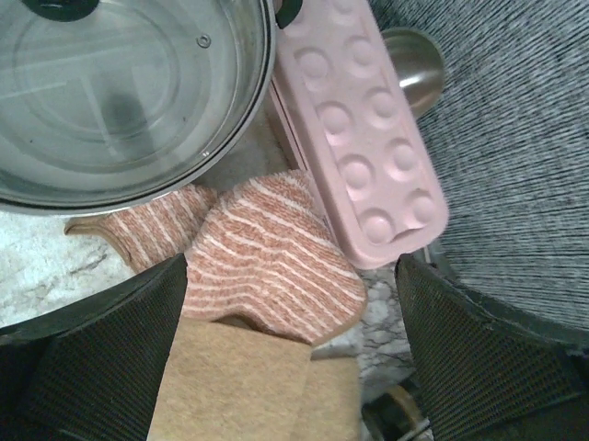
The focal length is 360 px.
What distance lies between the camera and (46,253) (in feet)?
0.935

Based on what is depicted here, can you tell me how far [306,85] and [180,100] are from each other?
0.114 meters

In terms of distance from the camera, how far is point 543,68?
0.871ft

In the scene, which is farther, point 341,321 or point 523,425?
point 341,321

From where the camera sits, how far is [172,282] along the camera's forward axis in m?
0.131

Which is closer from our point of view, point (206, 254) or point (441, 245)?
point (206, 254)

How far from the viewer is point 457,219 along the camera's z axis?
399 mm

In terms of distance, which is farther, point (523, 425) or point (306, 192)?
point (306, 192)

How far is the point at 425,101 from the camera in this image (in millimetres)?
341

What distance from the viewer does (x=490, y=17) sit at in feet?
0.949

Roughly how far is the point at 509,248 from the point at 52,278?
1.332ft

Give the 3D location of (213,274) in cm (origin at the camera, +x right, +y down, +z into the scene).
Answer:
(-5.9, 3.7, 25.6)

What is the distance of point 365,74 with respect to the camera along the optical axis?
307mm

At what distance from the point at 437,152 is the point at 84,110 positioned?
0.346 meters

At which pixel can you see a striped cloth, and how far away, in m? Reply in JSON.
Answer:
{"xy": [267, 253], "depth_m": 0.254}

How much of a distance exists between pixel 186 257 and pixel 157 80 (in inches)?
6.70

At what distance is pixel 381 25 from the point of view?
0.402 m

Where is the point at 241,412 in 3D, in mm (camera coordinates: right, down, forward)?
(-45, 156, 295)
